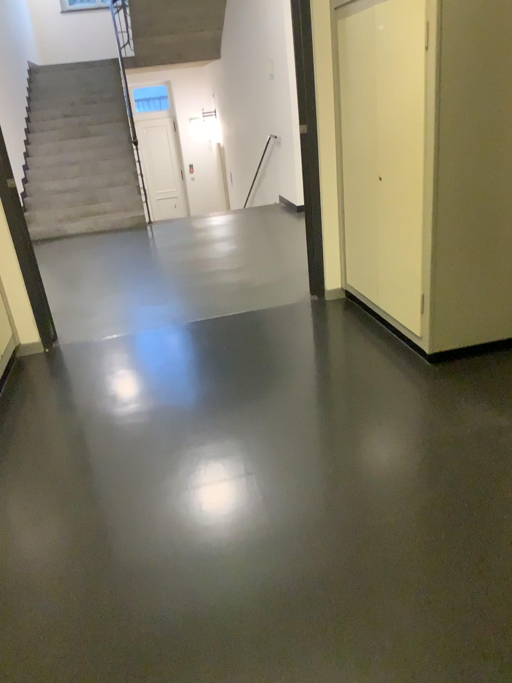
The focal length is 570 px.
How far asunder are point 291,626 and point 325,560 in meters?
0.28

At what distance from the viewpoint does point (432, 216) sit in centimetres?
270

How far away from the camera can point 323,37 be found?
3570 millimetres

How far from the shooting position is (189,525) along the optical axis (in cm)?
213

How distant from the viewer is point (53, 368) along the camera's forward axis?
142 inches

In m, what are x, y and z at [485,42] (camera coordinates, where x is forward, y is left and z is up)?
(2.47, -1.01, 1.27)

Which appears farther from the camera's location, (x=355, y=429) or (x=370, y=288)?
(x=370, y=288)

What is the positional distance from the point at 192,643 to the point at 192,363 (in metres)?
1.94

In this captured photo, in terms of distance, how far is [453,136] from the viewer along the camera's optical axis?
2578 millimetres

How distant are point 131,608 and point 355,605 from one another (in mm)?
706

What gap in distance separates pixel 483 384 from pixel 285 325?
1.42 m

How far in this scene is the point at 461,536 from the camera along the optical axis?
1.93 m

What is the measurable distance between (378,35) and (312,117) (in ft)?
3.11

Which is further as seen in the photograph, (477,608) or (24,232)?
(24,232)

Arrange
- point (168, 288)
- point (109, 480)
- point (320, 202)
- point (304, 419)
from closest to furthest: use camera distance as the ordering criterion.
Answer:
point (109, 480)
point (304, 419)
point (320, 202)
point (168, 288)

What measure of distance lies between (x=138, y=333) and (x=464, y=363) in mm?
2162

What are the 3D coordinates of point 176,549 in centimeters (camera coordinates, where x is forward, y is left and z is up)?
(202, 28, -77)

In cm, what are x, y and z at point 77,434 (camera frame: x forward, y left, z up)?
(282, 89, -50)

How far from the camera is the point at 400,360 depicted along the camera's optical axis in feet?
10.5

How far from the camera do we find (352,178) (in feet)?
11.8

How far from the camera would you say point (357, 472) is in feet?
7.58

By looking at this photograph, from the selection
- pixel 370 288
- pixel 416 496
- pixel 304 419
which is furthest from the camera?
pixel 370 288
